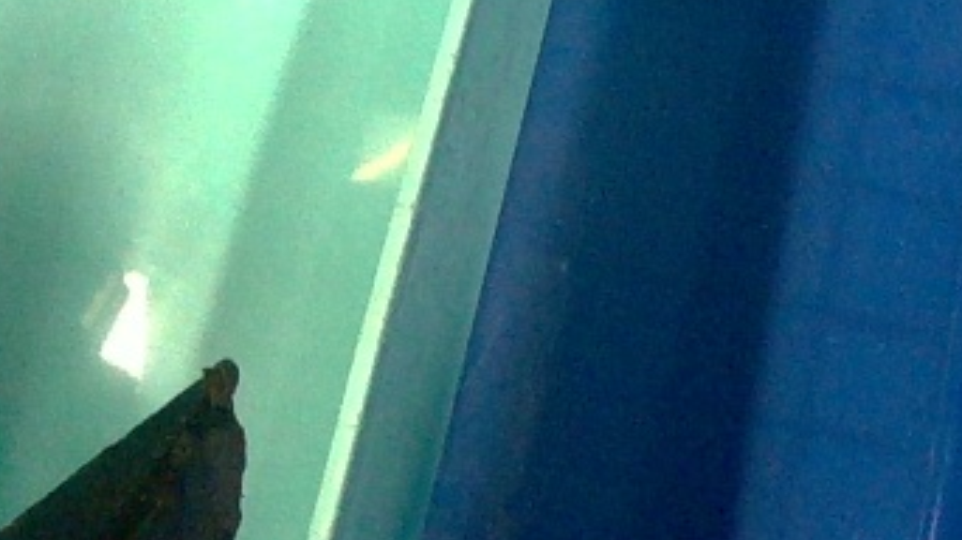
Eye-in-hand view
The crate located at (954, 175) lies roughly 19.0 cm from the fingertips.
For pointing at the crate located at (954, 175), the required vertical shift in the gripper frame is down.
